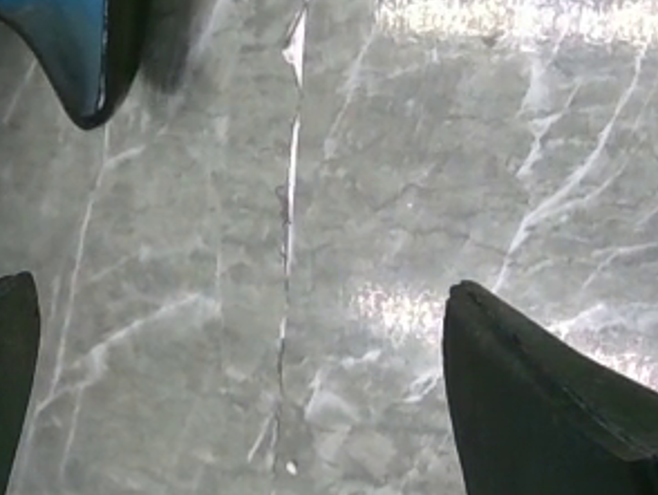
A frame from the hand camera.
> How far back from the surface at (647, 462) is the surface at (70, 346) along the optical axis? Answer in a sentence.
In this image, the surface at (70, 346) is behind the surface at (647, 462) by roughly 0.355 meters.
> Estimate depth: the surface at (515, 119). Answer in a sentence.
The depth at the surface at (515, 119) is 0.269 meters.
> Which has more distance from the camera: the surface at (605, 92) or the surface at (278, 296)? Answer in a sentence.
Of the surface at (278, 296) and the surface at (605, 92), the one sitting further away is the surface at (278, 296).
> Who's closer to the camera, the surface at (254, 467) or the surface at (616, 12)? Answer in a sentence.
Looking at the surface at (254, 467) and the surface at (616, 12), the camera sits closer to the surface at (616, 12).
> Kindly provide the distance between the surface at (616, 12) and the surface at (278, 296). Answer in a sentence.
In the real scene, the surface at (616, 12) and the surface at (278, 296) are separated by 0.161 meters, point to point.
